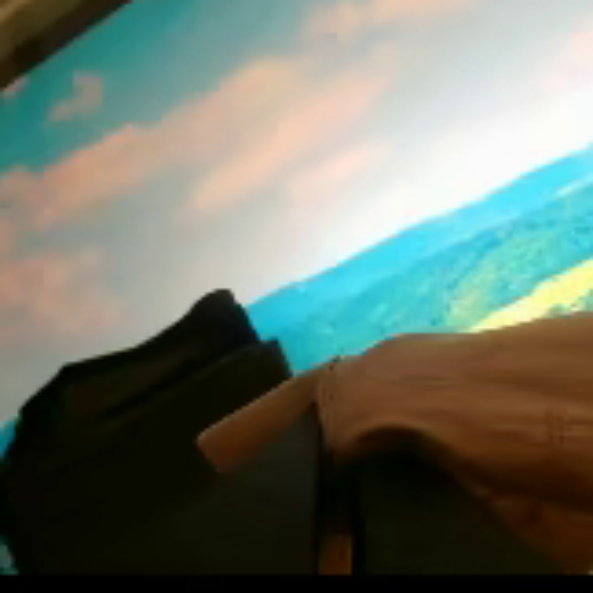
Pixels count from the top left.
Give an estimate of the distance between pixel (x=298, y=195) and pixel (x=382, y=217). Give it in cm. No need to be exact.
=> ~9 cm
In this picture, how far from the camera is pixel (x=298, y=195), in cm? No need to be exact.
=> It's roughly 78 cm from the lens.
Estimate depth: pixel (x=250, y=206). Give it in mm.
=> Close to 800 mm.
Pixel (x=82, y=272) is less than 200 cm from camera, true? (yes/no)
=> Yes.
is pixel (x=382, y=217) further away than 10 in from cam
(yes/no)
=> Yes.
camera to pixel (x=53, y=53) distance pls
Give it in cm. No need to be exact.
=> Maybe 101 cm.
